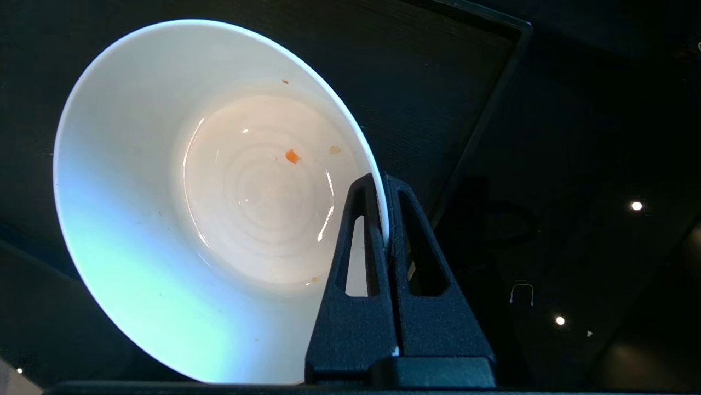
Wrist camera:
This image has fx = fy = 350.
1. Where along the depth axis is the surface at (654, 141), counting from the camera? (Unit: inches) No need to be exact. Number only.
7
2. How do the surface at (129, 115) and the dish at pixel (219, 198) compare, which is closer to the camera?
surface at (129, 115)
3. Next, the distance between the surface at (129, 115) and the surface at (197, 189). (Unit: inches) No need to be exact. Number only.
2
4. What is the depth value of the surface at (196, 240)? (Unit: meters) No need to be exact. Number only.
0.17
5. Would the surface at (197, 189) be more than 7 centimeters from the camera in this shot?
Yes.
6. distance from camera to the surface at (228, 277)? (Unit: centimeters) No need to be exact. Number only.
17
